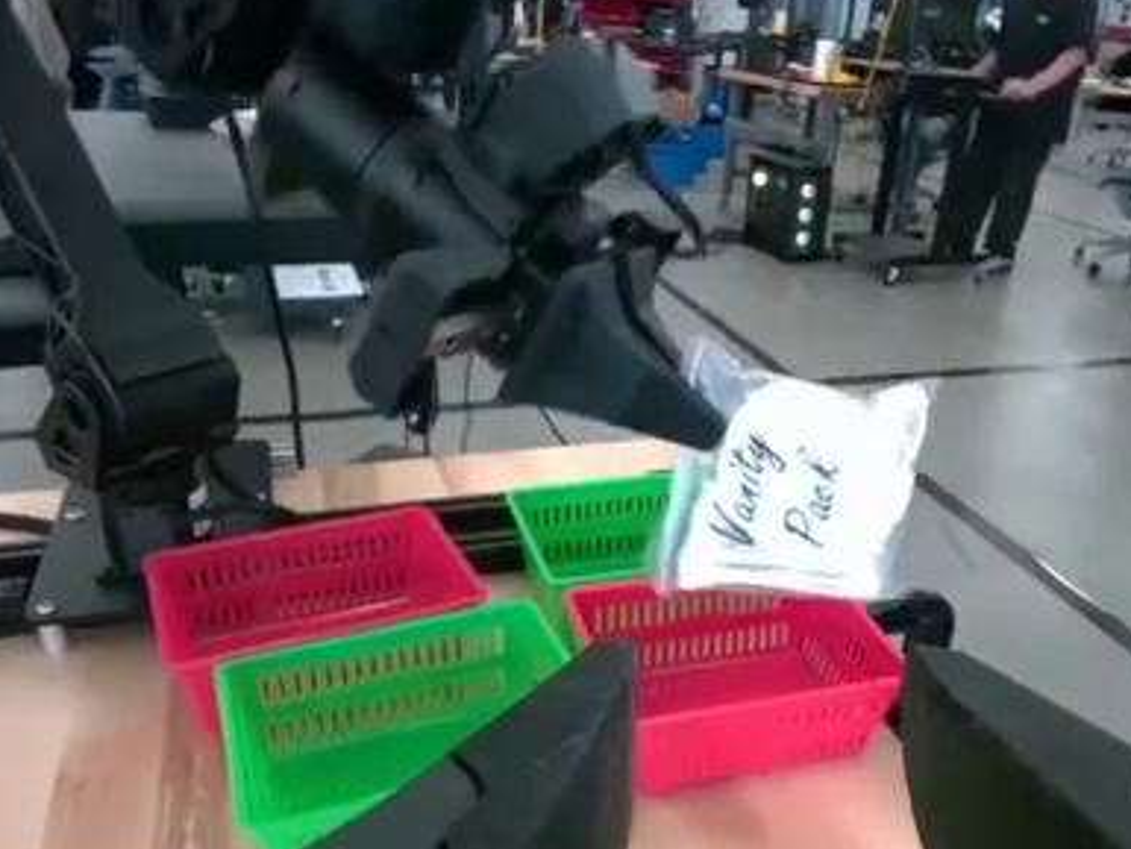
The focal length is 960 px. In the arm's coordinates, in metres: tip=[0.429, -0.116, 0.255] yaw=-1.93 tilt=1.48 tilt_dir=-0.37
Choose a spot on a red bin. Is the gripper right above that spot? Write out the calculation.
Red bin: at (738, 671)
Where the gripper would land: below the image
Offset right in the image ≈ 0.040 m
Offset up in the image ≈ 0.359 m
Image right, in the arm's axes = (cos(yaw), sin(yaw)) = (cos(-1.93), sin(-1.93)) = (-0.352, -0.936)
Image up, in the arm's axes = (-sin(yaw), cos(yaw)) = (0.936, -0.352)
Move = offset right × image right + offset up × image up = 0.040 × (-0.352, -0.936) + 0.359 × (0.936, -0.352) = (0.322, -0.164) m
Target = tip + move = (0.429, -0.116) + (0.322, -0.164) = (0.751, -0.280) m
Length of the move = √(0.322² + (-0.164)²) = 0.361 m
Lined up (within 0.02 m)? 0.361 ≥ 0.02, so no
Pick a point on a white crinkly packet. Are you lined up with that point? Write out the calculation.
White crinkly packet: at (803, 486)
Where the gripper would land: below the image
Offset right in the image ≈ 0.039 m
Offset up in the image ≈ 0.222 m
Image right, in the arm's axes = (cos(yaw), sin(yaw)) = (cos(-1.93), sin(-1.93)) = (-0.352, -0.936)
Image up, in the arm's axes = (-sin(yaw), cos(yaw)) = (0.936, -0.352)
Move = offset right × image right + offset up × image up = 0.039 × (-0.352, -0.936) + 0.222 × (0.936, -0.352) = (0.194, -0.115) m
Target = tip + move = (0.429, -0.116) + (0.194, -0.115) = (0.623, -0.231) m
Length of the move = √(0.194² + (-0.115)²) = 0.226 m
Lined up (within 0.02 m)? 0.226 ≥ 0.02, so no
